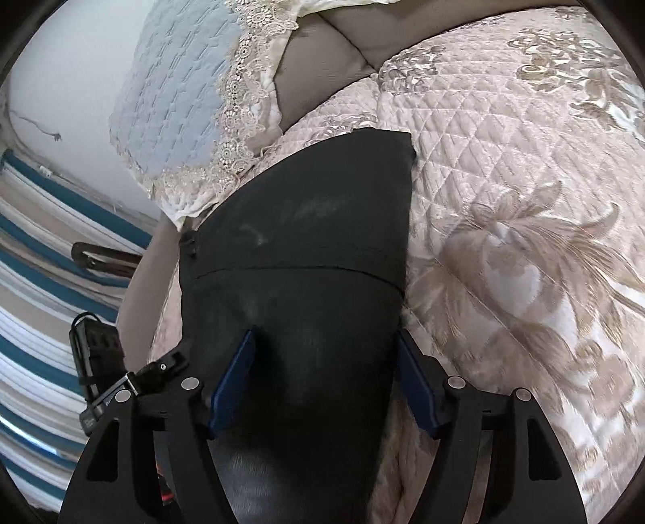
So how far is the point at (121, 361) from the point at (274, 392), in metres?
0.244 meters
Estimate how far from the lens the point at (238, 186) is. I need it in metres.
0.482 meters
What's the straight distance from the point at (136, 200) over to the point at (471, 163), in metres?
1.644 meters
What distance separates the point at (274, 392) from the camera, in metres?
0.104 meters
